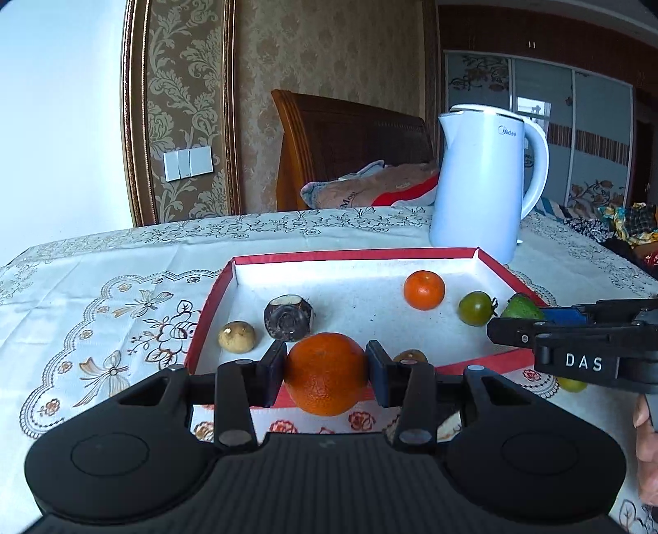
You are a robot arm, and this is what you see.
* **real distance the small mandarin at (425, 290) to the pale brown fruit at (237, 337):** 18.1 centimeters
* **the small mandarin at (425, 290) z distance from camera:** 29.3 centimeters
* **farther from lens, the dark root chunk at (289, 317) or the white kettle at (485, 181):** the white kettle
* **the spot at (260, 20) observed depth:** 90.7 centimeters
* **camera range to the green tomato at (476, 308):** 26.6 centimeters
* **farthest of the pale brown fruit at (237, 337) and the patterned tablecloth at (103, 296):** the patterned tablecloth
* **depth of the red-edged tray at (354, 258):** 35.9 centimeters
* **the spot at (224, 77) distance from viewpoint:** 85.2 centimeters
